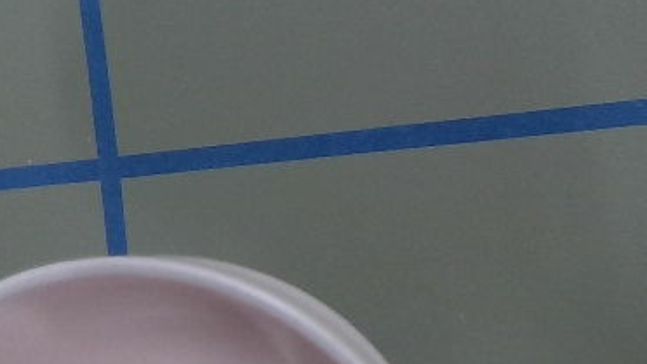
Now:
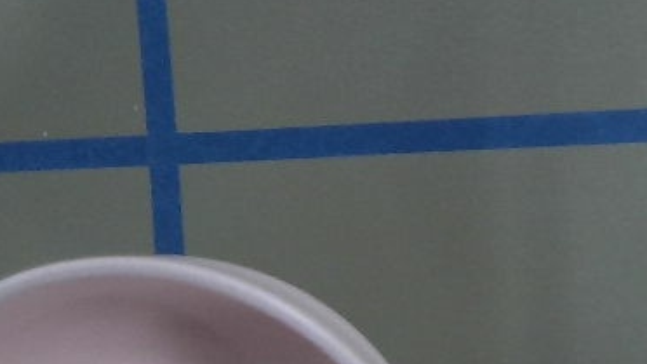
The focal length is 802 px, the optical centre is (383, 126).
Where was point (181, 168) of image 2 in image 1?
[124, 182]
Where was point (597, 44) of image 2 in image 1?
[402, 76]
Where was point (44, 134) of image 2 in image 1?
[29, 162]
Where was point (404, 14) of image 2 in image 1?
[268, 62]
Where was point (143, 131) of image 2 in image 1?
[95, 156]
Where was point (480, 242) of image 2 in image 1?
[329, 224]
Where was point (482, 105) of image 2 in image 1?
[325, 124]
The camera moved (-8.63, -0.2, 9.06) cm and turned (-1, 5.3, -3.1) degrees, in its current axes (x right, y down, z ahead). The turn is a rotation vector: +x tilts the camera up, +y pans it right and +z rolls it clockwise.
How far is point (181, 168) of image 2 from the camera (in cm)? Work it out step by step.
Same point in image 1: (124, 182)
Lens distortion: small
With the camera's turn undone = (124, 182) rotated by (1, -5.3, 3.1) degrees = (37, 153)
Shift in x = 37 − 181 = -144 px
Pixels from centre = 37 − 383 = -346 px
Depth = (focal length × move right − pixels from centre × move ahead) / shift = (802 × (-8.63) − (-346) × 9.06) / (-144) = (-6921.26 − (-3134.76)) / (-144) = -3786.5 / (-144) = 26.3 cm
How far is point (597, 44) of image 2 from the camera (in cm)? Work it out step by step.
Same point in image 1: (402, 76)
Lens distortion: small
With the camera's turn undone = (402, 76) rotated by (1, -5.3, 3.1) degrees = (331, 61)
Shift in x = 331 − 597 = -266 px
Pixels from centre = 331 − 383 = -52 px
Depth = (focal length × move right − pixels from centre × move ahead) / shift = (802 × (-8.63) − (-52) × 9.06) / (-266) = (-6921.26 − (-471.12)) / (-266) = -6450.14 / (-266) = 24.2 cm
